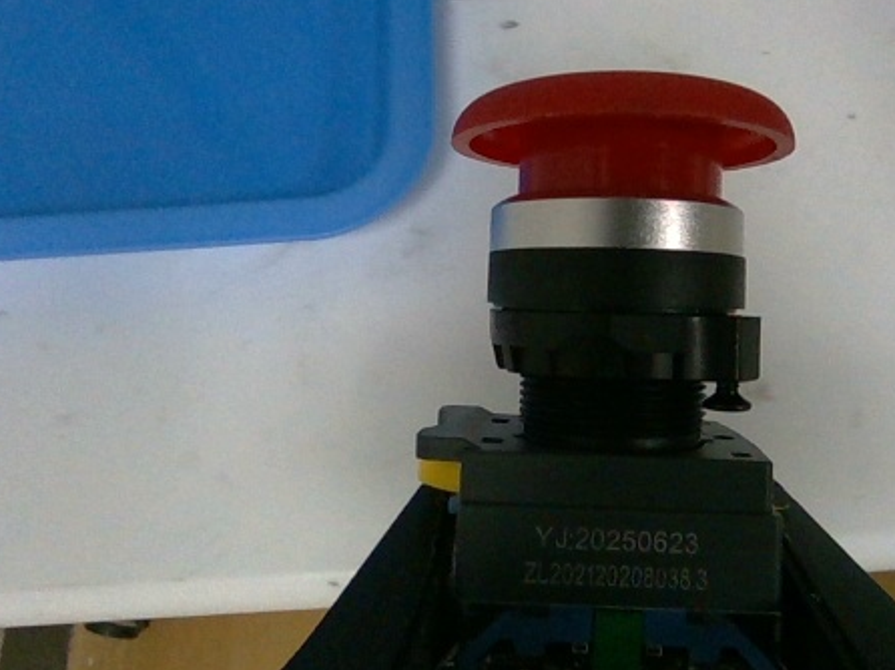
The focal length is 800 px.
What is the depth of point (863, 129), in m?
0.275
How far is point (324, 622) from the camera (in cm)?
7.0
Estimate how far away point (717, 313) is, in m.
0.083
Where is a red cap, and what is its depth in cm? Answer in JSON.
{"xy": [582, 133], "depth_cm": 8.2}
